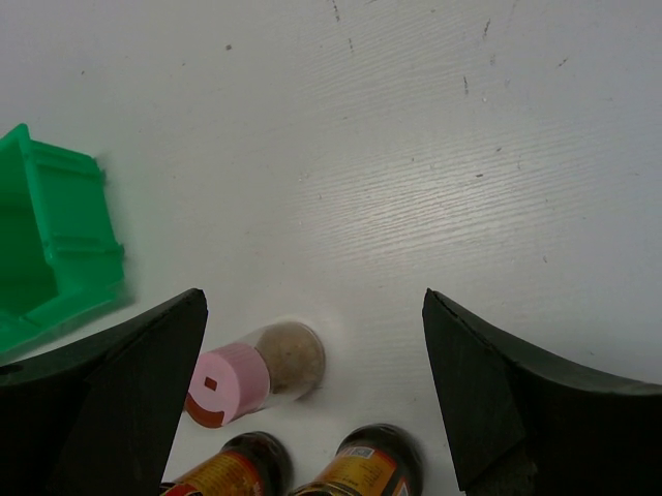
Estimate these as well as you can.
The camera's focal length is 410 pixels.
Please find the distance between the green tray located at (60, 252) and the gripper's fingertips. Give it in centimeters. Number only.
32.0

